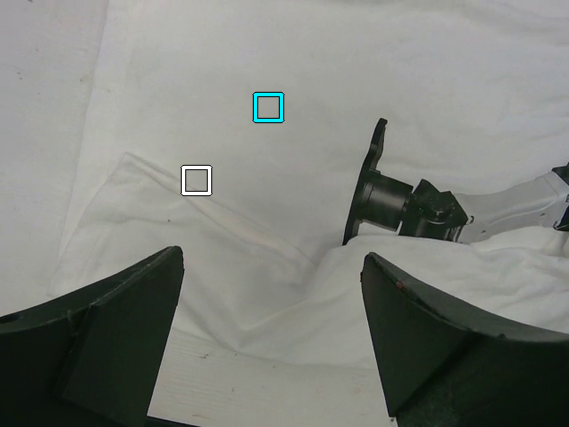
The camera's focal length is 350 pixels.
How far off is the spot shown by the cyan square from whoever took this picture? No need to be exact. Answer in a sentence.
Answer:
The depth is 250mm.
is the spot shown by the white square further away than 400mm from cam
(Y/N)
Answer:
N
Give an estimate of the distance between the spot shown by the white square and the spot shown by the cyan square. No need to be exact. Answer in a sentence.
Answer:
I'd say 73mm.
